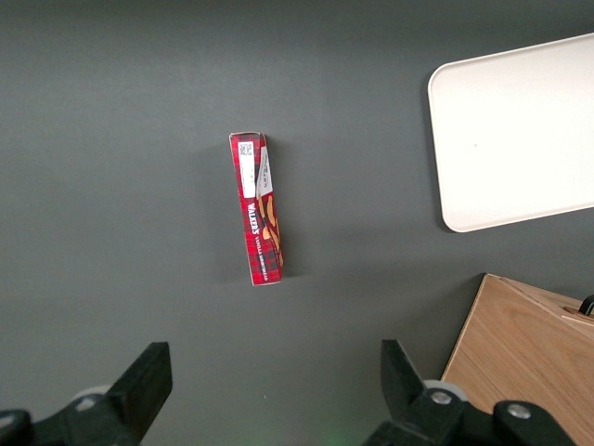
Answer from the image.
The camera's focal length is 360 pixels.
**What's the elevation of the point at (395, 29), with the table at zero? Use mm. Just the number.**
0

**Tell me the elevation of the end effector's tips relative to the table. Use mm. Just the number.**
439

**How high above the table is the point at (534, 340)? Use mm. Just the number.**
152

